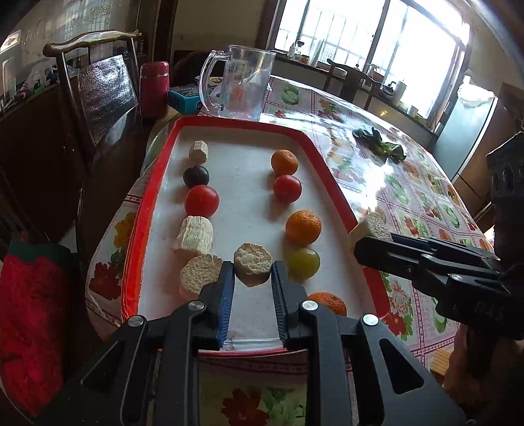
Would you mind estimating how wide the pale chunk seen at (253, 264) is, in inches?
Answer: About 0.9 in across.
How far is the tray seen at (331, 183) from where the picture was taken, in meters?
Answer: Its depth is about 0.238 m.
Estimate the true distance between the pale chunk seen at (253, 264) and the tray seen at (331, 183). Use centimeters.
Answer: Somewhere around 17.2 cm.
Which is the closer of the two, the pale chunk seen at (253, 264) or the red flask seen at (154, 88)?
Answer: The pale chunk is nearer.
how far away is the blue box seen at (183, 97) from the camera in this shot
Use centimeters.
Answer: The blue box seen at (183, 97) sits about 32.7 cm away.
